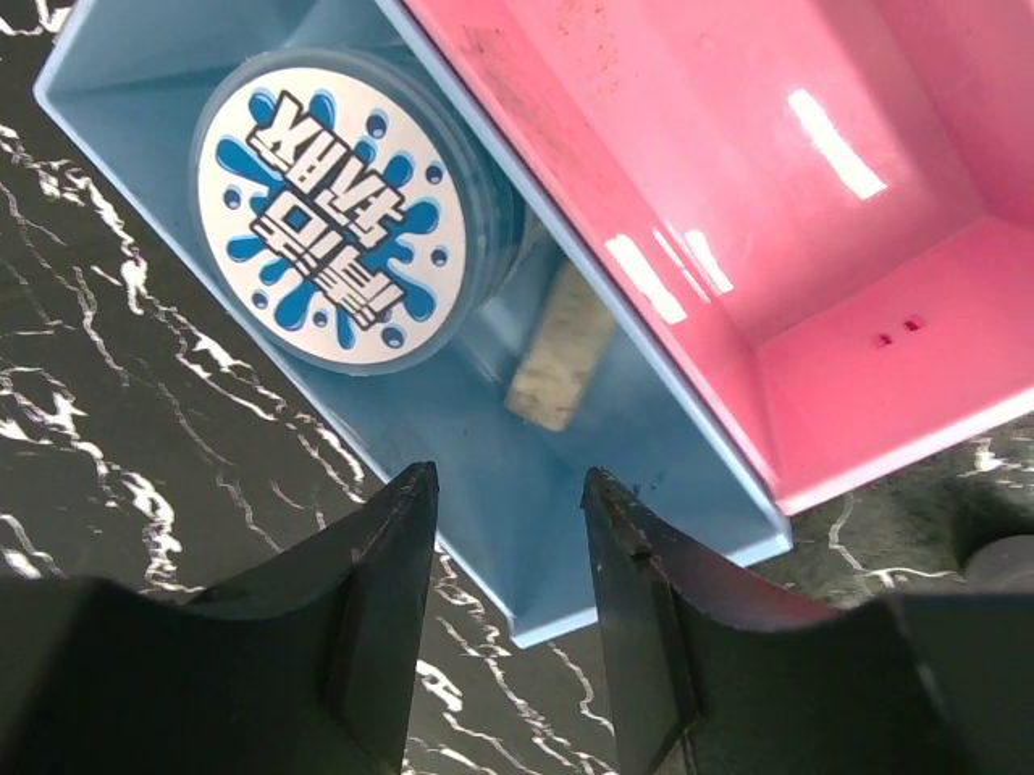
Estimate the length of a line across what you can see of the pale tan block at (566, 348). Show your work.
True span ≈ 2.0 cm
Edge pixels: (535, 335), (598, 362)
Apparent span = √((598 - 535)² + (362 - 335)²) = 69 px
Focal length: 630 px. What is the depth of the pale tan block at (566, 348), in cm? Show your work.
Distance from the camera = focal length × true span / apparent span = 630 × 2.0 / 69 = 18.3 cm
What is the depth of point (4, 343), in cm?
25.6
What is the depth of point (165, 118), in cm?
14.3
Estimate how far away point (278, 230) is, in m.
0.126
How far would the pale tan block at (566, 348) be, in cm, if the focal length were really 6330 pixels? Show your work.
Distance from the camera = focal length × true span / apparent span = 6330 × 2.0 / 69 = 183.5 cm
